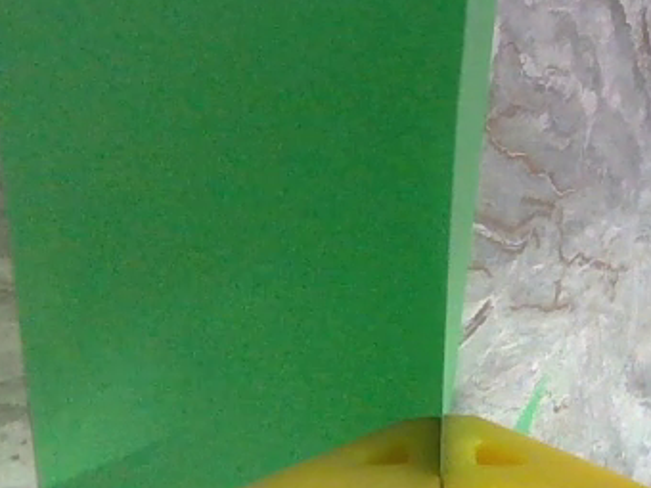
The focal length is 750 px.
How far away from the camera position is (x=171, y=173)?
0.086 m

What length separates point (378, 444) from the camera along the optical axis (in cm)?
8.3

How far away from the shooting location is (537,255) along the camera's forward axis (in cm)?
20.5

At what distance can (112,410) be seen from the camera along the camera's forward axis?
10.1 cm

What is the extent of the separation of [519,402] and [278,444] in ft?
0.473

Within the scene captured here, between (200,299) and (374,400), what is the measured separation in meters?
0.025

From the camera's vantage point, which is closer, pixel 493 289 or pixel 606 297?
pixel 493 289

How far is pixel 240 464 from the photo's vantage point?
0.339ft

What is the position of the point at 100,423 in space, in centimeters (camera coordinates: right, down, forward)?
(-2.8, 2.3, 10.2)

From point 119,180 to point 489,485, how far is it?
0.051 m

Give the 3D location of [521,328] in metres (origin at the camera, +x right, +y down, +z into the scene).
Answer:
(0.056, 0.024, 0.213)

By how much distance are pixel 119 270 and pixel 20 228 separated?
0.039 feet

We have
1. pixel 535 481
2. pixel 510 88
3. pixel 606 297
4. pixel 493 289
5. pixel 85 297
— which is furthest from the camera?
pixel 606 297

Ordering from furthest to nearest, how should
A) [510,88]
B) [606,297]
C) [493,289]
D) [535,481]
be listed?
[606,297]
[493,289]
[510,88]
[535,481]

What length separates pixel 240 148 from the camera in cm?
8.4

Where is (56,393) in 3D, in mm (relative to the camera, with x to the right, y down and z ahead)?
(-33, 18, 101)

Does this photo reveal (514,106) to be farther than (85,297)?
Yes

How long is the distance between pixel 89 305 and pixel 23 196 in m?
0.015

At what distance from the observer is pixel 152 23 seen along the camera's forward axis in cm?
7.9

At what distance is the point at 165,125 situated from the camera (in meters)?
0.084

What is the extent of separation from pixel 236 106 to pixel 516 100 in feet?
0.347

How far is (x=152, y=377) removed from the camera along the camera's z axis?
98mm

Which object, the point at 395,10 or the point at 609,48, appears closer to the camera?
the point at 395,10
